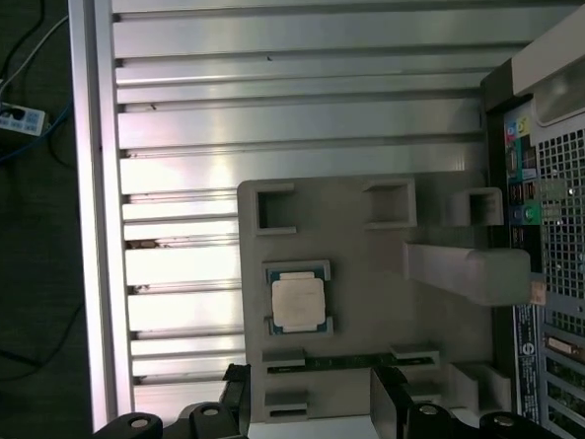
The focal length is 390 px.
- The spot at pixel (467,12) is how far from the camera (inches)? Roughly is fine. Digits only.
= 14
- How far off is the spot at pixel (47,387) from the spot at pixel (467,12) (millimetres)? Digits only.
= 1369
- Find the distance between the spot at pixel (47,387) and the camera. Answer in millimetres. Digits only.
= 1134
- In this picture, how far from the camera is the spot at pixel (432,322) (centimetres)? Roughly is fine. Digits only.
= 34
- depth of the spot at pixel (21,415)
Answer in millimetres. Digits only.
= 1135
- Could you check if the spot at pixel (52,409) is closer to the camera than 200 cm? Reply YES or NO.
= YES.
